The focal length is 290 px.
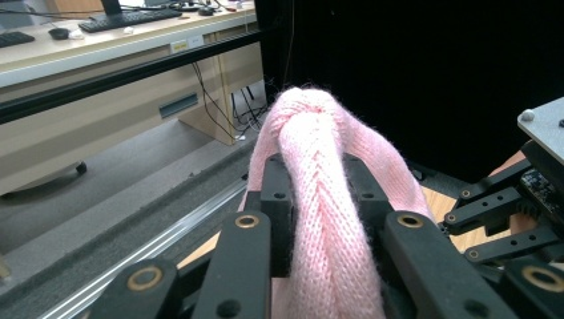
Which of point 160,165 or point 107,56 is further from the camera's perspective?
point 160,165

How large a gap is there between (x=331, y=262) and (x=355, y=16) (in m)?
1.27

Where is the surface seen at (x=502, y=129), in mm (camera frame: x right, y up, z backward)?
(793, 109, -1033)

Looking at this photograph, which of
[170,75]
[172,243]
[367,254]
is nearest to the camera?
[367,254]

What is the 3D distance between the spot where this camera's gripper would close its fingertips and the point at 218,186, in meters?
1.43

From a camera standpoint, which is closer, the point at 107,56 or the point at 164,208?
the point at 107,56

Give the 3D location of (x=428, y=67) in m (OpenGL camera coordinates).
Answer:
(0.549, 0.348, -1.077)

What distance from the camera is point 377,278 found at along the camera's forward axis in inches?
2.89

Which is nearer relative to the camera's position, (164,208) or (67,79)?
(67,79)

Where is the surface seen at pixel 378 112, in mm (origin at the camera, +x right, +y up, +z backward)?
(442, 218, -1328)

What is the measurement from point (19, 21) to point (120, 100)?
0.67 meters

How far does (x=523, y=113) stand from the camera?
0.522ft

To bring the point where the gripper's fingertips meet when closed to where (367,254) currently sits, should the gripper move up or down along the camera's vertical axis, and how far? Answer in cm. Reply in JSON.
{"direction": "down", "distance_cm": 1.7}

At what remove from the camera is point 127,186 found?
150.5 centimetres

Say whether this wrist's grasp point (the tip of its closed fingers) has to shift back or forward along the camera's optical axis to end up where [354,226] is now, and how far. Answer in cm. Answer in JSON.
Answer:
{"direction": "back", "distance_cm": 3.7}

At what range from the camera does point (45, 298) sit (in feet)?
3.39

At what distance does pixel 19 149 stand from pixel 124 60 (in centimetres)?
48.2

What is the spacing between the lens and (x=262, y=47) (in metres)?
1.41

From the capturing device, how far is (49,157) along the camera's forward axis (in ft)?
3.55

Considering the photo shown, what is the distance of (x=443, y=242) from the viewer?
0.208ft

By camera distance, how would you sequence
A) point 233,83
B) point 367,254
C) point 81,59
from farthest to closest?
point 233,83 → point 81,59 → point 367,254

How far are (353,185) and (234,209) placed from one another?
1322 millimetres

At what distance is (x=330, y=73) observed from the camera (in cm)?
138.5

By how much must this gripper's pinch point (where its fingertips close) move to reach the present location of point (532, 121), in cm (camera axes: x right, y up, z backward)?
(12.5, 2.8, -4.1)

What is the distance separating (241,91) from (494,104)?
179.1cm

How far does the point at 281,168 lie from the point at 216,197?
1382mm

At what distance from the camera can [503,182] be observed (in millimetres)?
201
